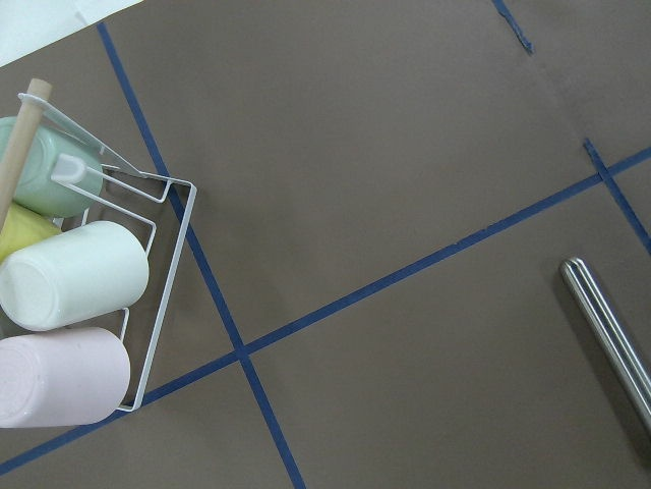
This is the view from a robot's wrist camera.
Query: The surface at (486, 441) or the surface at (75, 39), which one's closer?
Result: The surface at (486, 441)
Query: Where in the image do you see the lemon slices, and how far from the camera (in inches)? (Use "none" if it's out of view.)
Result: none
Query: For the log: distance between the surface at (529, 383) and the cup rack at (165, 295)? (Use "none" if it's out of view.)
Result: 14.2 in
